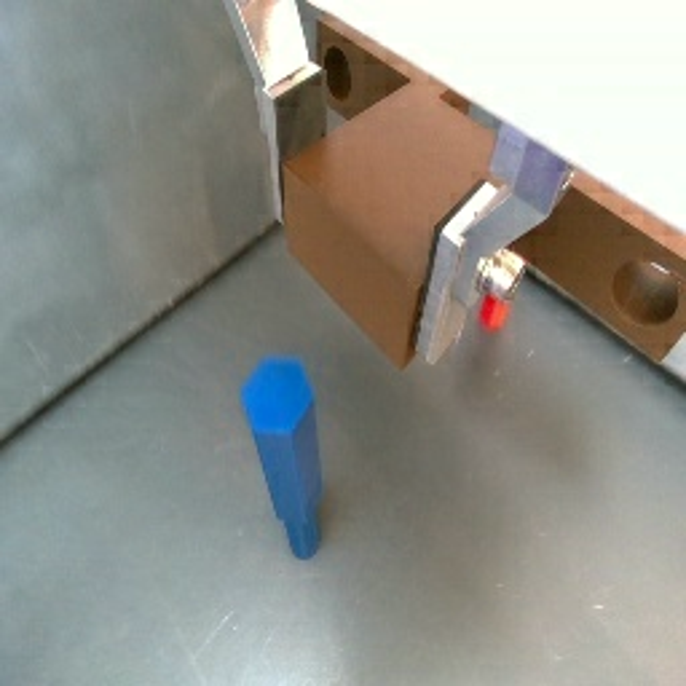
- Tell me the distance from the viewpoint to the blue peg at pixel (x=288, y=462). Roughly is fine. Write numbers in words.
- thirteen centimetres
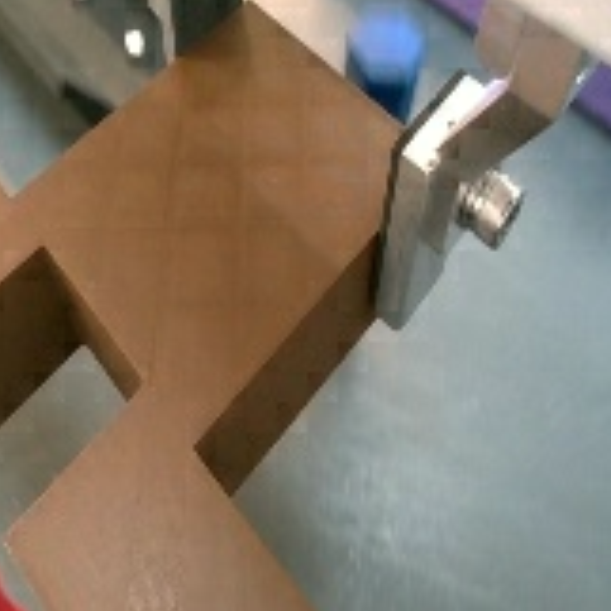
- Tell me the distance from the viewpoint to point (x=510, y=351). Roughly is fine. Write numbers in words.
- twenty-five centimetres
